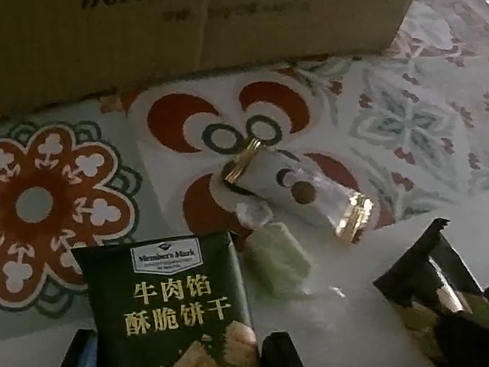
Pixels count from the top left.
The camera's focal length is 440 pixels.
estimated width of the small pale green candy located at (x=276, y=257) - 1.0 inches
